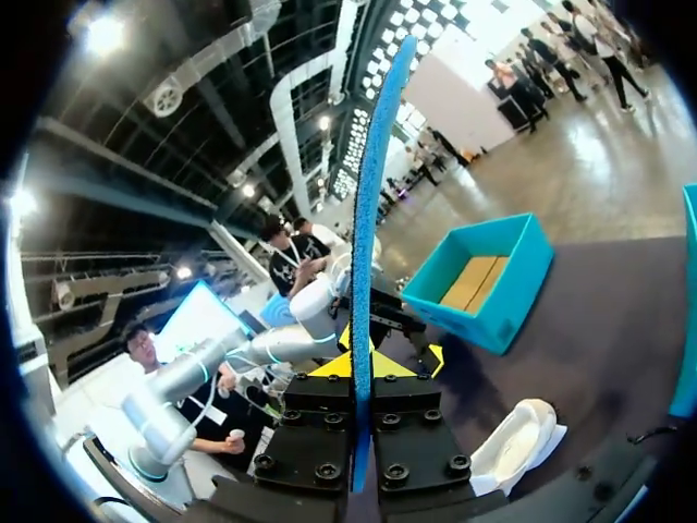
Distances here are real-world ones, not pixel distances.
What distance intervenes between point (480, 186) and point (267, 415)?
4.976 meters

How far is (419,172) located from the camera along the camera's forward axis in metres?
6.455

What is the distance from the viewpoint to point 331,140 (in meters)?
6.728

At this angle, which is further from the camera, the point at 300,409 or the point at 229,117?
the point at 229,117

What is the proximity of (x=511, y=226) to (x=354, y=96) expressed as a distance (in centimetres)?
741.4

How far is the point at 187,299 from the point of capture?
61.19 inches

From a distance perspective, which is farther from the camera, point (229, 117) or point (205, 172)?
point (205, 172)

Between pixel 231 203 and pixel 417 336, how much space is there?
6.852 meters

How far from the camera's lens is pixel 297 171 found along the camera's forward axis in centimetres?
645.3

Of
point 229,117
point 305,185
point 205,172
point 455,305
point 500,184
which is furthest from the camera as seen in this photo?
point 305,185

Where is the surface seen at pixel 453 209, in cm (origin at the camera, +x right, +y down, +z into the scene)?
(164.1, -106.3, 388.5)

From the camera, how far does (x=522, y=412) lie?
0.655 feet

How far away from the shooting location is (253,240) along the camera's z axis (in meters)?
7.044

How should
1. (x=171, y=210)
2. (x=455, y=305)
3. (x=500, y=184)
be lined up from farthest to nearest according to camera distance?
(x=171, y=210) → (x=500, y=184) → (x=455, y=305)

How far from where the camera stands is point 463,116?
14.068ft

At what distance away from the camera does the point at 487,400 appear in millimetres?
350

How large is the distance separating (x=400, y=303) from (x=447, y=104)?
602.8cm

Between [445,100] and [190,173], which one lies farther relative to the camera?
[445,100]

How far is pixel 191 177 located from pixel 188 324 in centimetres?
438.6

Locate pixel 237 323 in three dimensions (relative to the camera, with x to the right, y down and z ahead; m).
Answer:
(-1.103, 0.484, 1.756)

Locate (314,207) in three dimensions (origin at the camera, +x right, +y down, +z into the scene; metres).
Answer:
(-1.605, -1.948, 7.126)

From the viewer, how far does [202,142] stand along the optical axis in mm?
3468

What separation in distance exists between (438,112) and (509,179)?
3266 millimetres
